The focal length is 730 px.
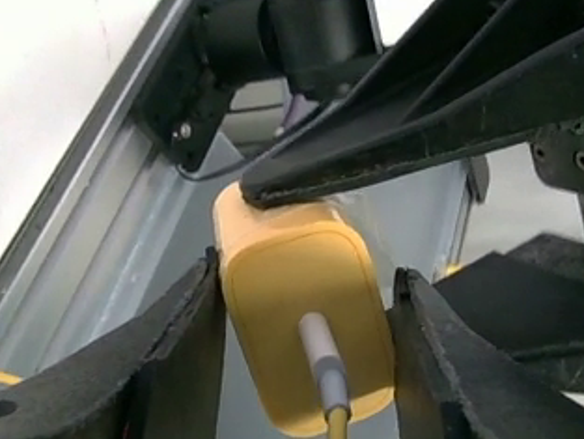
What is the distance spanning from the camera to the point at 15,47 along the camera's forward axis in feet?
1.383

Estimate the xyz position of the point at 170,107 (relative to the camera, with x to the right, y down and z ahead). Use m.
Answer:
(-0.083, -0.077, 0.508)

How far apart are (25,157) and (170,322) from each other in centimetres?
34.7

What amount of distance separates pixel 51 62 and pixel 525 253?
0.344 metres

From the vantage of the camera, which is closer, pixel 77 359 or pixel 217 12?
pixel 77 359

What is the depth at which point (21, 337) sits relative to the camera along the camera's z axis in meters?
0.422

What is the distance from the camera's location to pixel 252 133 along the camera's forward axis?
59.6cm

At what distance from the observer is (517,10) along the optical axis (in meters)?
0.143

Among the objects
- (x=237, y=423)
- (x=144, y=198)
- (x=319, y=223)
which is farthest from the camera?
(x=237, y=423)

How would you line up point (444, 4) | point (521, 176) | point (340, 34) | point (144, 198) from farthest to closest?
point (521, 176)
point (144, 198)
point (340, 34)
point (444, 4)

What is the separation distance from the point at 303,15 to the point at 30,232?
0.209 metres

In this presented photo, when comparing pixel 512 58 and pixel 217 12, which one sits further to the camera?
pixel 217 12

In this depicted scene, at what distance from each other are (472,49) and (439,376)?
0.077 m

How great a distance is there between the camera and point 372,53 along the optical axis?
18.21 inches

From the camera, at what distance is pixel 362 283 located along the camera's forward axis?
0.134m

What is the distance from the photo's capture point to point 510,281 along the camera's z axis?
17.3 cm

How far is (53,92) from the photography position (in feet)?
1.454

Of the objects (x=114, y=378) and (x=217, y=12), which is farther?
(x=217, y=12)

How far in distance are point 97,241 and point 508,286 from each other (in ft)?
1.129

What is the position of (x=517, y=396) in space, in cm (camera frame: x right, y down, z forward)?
(2.5, 2.0, 8.1)

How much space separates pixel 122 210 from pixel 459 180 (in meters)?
0.625

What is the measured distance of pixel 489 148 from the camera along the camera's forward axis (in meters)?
0.134

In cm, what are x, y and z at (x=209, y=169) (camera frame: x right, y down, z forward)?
(-6.1, -3.8, 55.8)
